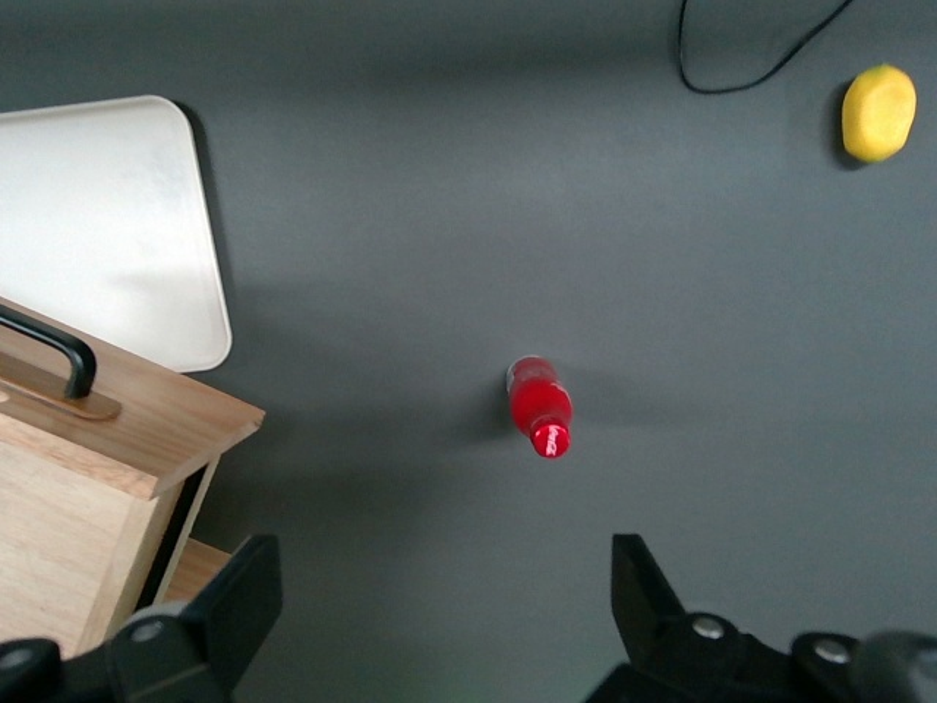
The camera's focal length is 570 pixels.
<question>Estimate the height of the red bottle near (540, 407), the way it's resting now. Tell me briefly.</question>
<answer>It stands 193 mm high.</answer>
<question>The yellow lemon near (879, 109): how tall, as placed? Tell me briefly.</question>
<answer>Its top is 48 mm up.</answer>
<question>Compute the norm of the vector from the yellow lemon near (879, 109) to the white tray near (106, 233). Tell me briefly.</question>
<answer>Roughly 746 mm.</answer>
